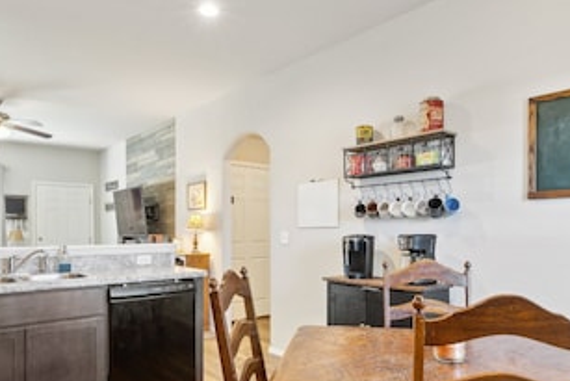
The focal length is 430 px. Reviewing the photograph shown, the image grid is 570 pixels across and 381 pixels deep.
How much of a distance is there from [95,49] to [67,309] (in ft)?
7.76

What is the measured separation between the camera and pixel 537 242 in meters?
2.43

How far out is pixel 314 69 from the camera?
13.1 ft

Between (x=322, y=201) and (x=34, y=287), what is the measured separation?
2223 millimetres

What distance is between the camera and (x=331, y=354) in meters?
1.51

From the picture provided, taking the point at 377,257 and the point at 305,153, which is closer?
the point at 377,257

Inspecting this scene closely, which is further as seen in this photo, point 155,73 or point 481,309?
point 155,73

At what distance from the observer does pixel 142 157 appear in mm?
7255

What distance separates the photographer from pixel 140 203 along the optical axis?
6204 mm

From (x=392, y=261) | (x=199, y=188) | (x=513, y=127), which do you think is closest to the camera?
(x=513, y=127)

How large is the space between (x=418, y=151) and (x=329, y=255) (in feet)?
3.86

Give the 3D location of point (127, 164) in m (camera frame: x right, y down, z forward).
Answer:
(-2.79, -0.41, 7.80)

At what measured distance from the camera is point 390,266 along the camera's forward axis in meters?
3.18

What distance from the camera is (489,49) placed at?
2.75m

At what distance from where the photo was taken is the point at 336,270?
3578 millimetres

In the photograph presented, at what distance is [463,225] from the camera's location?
9.12 ft

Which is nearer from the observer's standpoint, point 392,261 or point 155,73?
point 392,261

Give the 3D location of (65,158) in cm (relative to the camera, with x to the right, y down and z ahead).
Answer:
(-409, -54, 824)

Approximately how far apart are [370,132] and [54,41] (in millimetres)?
2706

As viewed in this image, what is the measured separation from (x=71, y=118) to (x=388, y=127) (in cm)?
482

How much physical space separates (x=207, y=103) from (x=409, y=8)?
9.69 ft

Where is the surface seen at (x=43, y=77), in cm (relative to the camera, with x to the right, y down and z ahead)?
(-247, -113, 459)

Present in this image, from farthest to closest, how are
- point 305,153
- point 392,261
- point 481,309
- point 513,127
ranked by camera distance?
point 305,153
point 392,261
point 513,127
point 481,309
